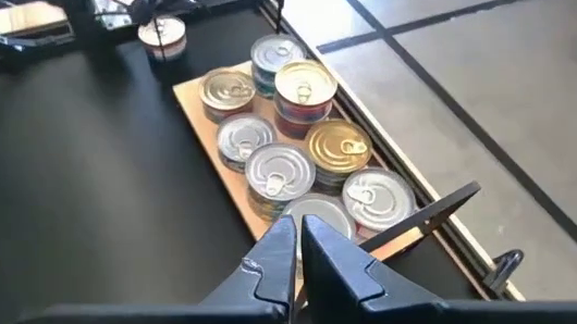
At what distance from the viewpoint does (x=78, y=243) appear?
466mm

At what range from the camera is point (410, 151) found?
1648 mm

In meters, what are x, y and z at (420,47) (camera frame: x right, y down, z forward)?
(0.749, -0.652, 2.068)

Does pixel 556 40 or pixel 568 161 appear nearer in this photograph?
pixel 568 161

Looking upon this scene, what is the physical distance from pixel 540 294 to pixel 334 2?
1.86 m

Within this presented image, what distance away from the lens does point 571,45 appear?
86.13 inches

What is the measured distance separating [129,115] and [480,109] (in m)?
1.77

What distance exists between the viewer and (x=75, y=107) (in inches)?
23.50

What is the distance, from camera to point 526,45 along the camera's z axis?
7.077ft

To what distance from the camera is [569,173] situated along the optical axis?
1.66 m

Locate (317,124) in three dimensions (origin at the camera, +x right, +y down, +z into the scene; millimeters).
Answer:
(38, -50, 481)

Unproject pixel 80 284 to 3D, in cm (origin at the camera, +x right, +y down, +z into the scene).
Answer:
(-26.9, 15.8, 43.5)

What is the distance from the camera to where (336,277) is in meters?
0.07

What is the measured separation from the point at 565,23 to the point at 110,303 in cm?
290.4

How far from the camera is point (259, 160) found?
0.44 m

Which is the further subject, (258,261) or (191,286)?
(191,286)

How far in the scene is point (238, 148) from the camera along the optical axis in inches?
19.20

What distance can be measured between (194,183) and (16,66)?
43.7cm

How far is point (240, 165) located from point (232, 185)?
2.9 cm

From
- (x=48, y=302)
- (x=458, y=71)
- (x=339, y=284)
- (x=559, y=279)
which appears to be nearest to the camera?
(x=339, y=284)

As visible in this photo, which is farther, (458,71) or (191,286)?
(458,71)

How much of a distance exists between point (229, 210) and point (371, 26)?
6.326 ft

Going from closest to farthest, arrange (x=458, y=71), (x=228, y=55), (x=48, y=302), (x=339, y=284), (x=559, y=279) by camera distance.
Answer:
(x=339, y=284) → (x=48, y=302) → (x=228, y=55) → (x=559, y=279) → (x=458, y=71)
